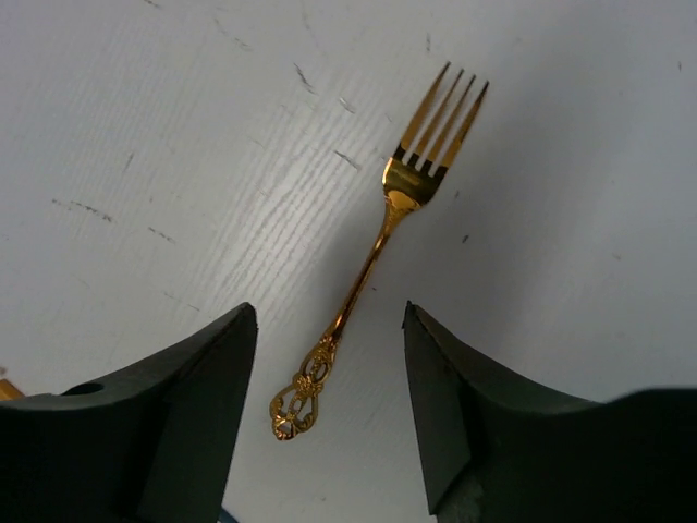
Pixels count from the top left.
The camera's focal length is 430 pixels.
- Which one is less deep in the scene, the surface at (x=351, y=442) or the surface at (x=291, y=74)?
- the surface at (x=291, y=74)
- Please report the distance between the lens and the surface at (x=384, y=377).
- 22.7 cm
- From where this photo was taken, how far away is the surface at (x=220, y=65)?
- 20.3 cm
- How far from the camera would you say the surface at (x=229, y=262) is?
- 22.1 cm
- I want to know how far the surface at (x=384, y=377) is from the surface at (x=220, y=65).
- 17.6 cm
- What's the range from the camera to the surface at (x=11, y=151)?
- 21.7 cm
- Estimate the camera's range to the surface at (x=322, y=177).
- 20.9 cm
